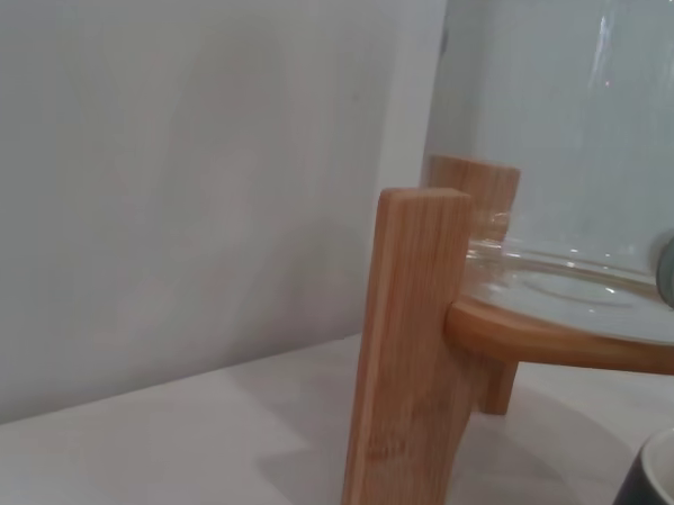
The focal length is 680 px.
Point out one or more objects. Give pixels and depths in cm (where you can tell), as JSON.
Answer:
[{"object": "cup", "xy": [665, 480]}, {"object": "stand leg", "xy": [406, 351], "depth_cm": 25.0}]

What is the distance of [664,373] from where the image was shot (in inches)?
9.40

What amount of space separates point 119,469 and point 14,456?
0.046m

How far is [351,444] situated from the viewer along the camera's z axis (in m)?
0.262

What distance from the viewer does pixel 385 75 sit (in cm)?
45.7

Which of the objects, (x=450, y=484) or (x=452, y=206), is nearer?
(x=452, y=206)

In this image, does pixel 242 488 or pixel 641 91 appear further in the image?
pixel 242 488

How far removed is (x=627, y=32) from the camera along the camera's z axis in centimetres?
22.5

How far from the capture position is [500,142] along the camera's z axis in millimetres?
251

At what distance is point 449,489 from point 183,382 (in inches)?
6.19

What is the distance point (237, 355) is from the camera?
440 mm

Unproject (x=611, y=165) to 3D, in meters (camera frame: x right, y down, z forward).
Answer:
(0.094, -0.030, 0.237)

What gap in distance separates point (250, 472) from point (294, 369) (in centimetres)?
11.1

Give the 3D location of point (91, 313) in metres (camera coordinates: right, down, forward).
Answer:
(-0.129, 0.032, 0.363)

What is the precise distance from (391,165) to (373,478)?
0.890 feet

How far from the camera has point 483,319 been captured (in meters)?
0.244

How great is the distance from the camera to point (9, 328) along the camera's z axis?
33.6 cm

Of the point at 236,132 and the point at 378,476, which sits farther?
the point at 236,132
